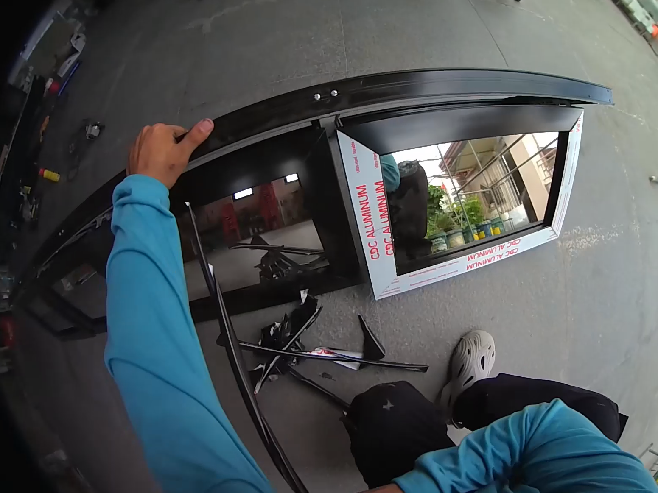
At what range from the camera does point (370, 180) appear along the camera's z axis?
0.402 metres

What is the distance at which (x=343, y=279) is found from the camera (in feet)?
1.993

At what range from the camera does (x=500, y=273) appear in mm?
580

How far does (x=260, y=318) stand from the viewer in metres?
0.595

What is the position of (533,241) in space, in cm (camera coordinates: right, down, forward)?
(51.5, -1.1, 51.9)

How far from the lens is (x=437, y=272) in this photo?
1.783 ft

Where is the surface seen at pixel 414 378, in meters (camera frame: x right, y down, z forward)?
(0.206, 0.343, 0.584)

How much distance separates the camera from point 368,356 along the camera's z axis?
0.594 metres

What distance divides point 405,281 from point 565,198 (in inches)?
18.45

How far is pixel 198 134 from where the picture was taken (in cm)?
26.0

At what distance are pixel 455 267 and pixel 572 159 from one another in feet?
1.317

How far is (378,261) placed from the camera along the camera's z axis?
0.507 m

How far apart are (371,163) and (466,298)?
0.438m

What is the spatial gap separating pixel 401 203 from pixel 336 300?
293mm

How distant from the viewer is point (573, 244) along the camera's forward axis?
0.551 meters

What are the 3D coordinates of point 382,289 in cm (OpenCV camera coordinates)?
(11.3, 9.4, 55.1)

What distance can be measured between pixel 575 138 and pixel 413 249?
61.5 cm
